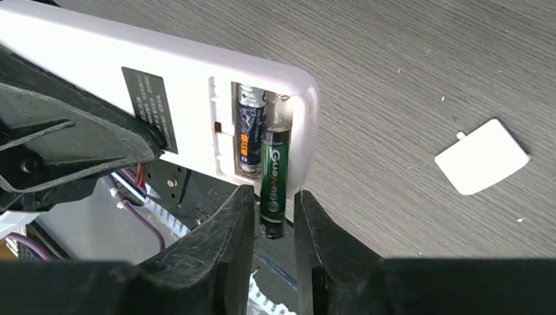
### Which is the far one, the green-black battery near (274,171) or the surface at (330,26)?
the surface at (330,26)

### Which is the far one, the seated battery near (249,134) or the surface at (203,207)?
the surface at (203,207)

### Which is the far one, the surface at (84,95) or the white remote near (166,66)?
the surface at (84,95)

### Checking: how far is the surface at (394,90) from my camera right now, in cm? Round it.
27 cm

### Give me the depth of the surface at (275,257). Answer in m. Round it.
0.40 m

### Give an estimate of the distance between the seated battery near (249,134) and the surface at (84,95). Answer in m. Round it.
0.07 m

